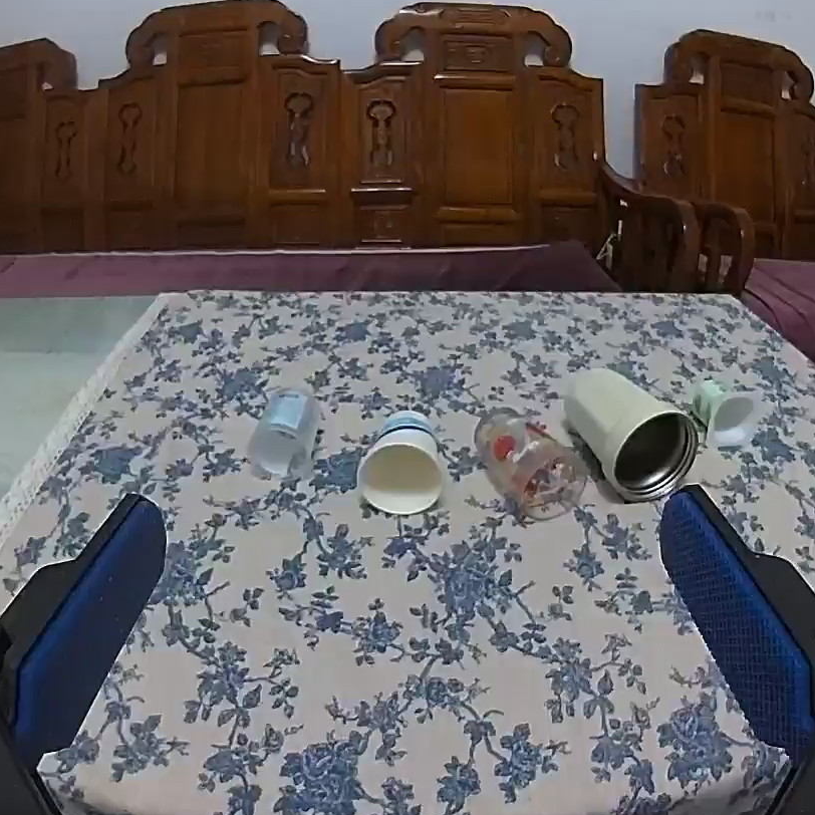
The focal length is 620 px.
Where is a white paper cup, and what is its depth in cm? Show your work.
Pixel: (401, 474)
Edges: (371, 444), (444, 491)
Size in the image = sqrt((444 - 371)**2 + (491 - 444)**2) = 87 px
Actual size ~ 7.3 cm
Depth = focal length * actual size / size in the image = 620 * 7.3 / 87 = 52.0 cm
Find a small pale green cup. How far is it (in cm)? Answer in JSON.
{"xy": [725, 414], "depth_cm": 60.3}
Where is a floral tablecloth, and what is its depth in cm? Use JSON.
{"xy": [417, 644], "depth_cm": 38.2}
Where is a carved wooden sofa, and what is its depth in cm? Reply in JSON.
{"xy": [266, 163], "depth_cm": 156.9}
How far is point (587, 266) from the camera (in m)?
1.457
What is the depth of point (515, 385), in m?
0.719
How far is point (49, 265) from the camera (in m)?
1.458
